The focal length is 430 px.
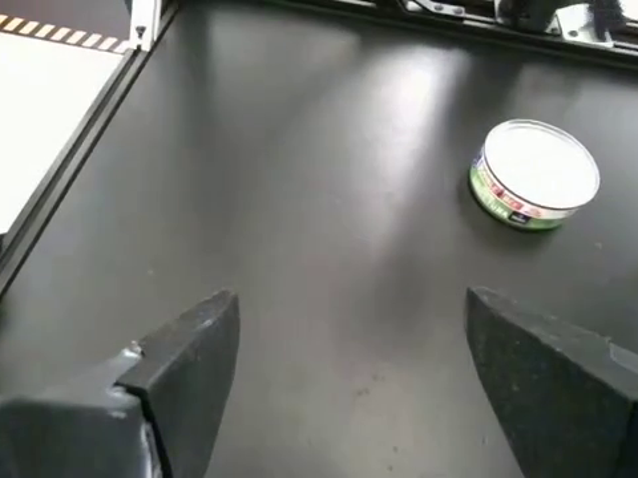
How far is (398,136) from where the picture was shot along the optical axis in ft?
1.22

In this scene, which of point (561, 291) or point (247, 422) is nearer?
point (247, 422)

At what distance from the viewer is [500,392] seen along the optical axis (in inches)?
3.56

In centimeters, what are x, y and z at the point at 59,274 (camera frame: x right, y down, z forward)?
(-16.9, 2.3, 27.3)

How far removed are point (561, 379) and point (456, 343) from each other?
0.22 metres

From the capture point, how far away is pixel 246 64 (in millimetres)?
402

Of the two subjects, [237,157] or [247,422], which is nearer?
[247,422]

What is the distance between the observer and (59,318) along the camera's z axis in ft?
0.85

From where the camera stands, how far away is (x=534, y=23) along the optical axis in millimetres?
437

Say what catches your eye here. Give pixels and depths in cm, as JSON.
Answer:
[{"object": "desk", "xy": [320, 227], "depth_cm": 31.3}]

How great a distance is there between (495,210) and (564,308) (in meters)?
0.08

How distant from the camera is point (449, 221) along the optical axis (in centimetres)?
32.9

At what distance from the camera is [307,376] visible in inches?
10.09

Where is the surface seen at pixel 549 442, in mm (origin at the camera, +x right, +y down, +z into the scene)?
(40, 35, 75)

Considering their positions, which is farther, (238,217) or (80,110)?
(80,110)

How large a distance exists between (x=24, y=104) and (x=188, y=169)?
0.16m

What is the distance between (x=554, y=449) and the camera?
0.243ft

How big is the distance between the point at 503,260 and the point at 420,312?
0.08 metres
